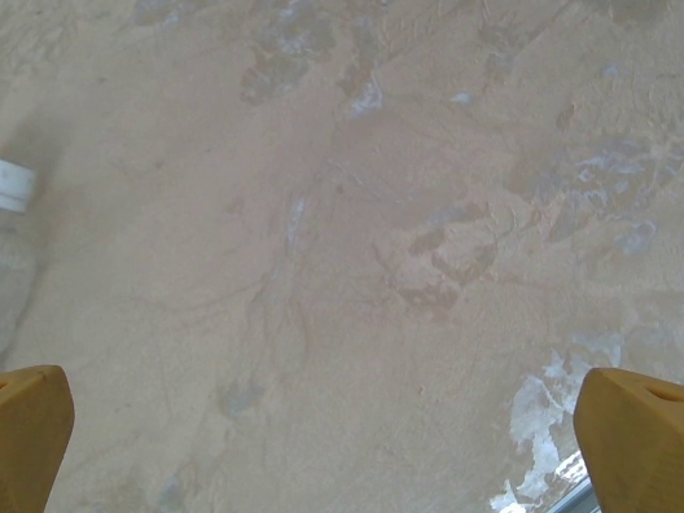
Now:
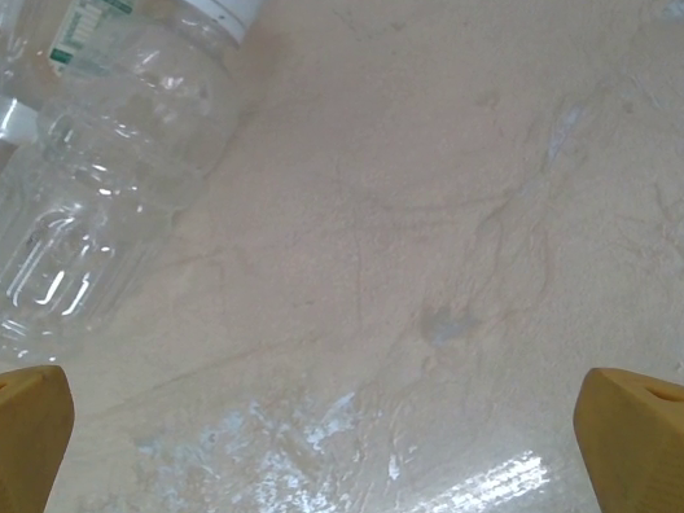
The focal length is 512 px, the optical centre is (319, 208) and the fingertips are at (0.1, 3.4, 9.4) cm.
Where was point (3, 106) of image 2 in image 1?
out of view
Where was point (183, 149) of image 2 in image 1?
out of view
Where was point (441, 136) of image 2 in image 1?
[205, 244]
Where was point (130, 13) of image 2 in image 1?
out of view
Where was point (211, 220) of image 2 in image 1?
[40, 352]
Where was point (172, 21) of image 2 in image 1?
out of view
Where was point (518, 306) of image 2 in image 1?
[290, 369]
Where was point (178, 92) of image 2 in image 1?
out of view
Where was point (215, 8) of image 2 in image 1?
out of view
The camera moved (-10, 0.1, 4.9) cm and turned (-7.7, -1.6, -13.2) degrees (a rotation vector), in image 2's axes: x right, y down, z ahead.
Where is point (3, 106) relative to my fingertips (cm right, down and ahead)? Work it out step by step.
Same point in image 1: out of view, so can't triangulate
Depth by eye ≈ 19.9 cm
Right of the camera = (x - centre x) * depth / focal length = (3 - 319) * 19.9 / 512 = -12.3 cm
Down from the camera = (y - centre y) * depth / focal length = (106 - 208) * 19.9 / 512 = -4.0 cm
From the fingertips = (right, down, depth) - fingertips = (-12.3, -4.0, 19.9) - (0.1, 3.4, 9.4) = (-12.4, -7.4, 10.5) cm
Between the fingers? no
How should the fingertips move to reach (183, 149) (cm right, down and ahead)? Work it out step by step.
Same point in image 1: out of view, so can't triangulate
Depth by eye ≈ 19.4 cm
Right of the camera = (x - centre x) * depth / focal length = (183 - 319) * 19.4 / 512 = -5.2 cm
Down from the camera = (y - centre y) * depth / focal length = (149 - 208) * 19.4 / 512 = -2.2 cm
From the fingertips = (right, down, depth) - fingertips = (-5.2, -2.2, 19.4) - (0.1, 3.4, 9.4) = (-5.3, -5.6, 10.0) cm
Between the fingers? no
